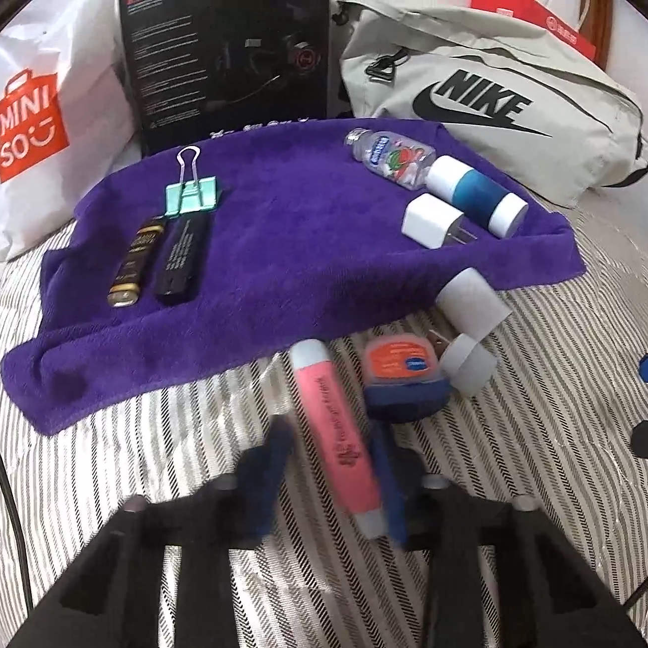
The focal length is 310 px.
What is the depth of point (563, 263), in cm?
16.1
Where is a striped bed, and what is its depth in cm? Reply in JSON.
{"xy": [558, 449], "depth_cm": 11.7}
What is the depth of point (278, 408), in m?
0.133
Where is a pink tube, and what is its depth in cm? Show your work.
Location: (334, 434)
Edge pixels: (318, 447), (360, 432)
Apparent size = √((360 − 318)² + (447 − 432)²) = 45 px
Actual size ≈ 1.8 cm
Distance from the camera = focal length × actual size / apparent size = 310 × 1.8 / 45 = 12.4 cm
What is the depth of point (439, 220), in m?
0.161
